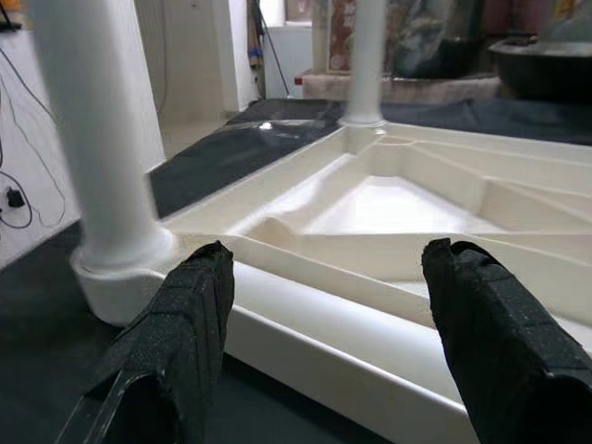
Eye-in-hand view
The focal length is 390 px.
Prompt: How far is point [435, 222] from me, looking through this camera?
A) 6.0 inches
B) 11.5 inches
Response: B

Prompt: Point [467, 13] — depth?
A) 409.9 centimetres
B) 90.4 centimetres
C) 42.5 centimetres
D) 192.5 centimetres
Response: B

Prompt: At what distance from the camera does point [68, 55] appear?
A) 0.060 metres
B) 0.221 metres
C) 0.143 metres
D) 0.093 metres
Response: C

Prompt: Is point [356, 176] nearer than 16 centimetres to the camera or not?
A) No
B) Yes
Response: A

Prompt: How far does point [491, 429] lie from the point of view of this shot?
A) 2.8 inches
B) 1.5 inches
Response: A

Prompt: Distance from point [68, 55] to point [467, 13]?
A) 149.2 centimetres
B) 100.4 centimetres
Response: B

